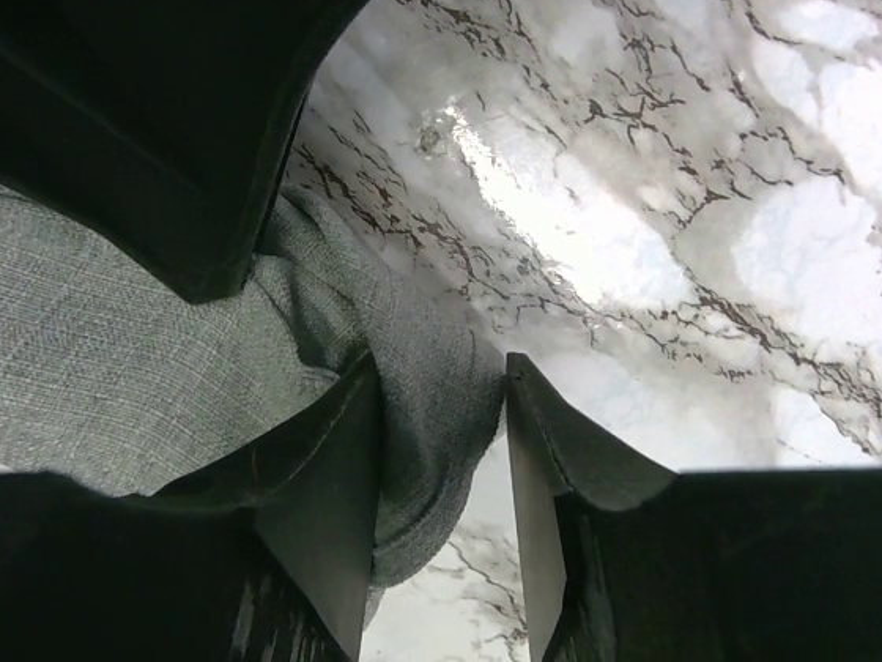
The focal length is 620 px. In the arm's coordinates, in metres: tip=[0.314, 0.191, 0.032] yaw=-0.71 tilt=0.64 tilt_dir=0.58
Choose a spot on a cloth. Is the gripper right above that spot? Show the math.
Cloth: pixel (107, 382)
Going straight down, the gripper lands at: (445, 368)
Gap right in the image ≈ -0.073 m
Gap up in the image ≈ 0.006 m (measured parallel to the ground, though from here the point appears below the landing spot)
Image right, in the arm's axes = (cos(yaw), sin(yaw)) = (cos(-0.71), sin(-0.71)) = (0.758, -0.652)
Image up, in the arm's axes = (-sin(yaw), cos(yaw)) = (0.652, 0.758)
Move = gap right · image right + gap up · image up = -0.073 · (0.758, -0.652) + 0.006 · (0.652, 0.758) = (-0.051, 0.052) m
Goal = tip + move = (0.314, 0.191) + (-0.051, 0.052) = (0.263, 0.243) m
Distance to move = √((-0.051)² + 0.052²) = 0.073 m
Lined up (within 0.02 m)? 0.073 ≥ 0.02, so no
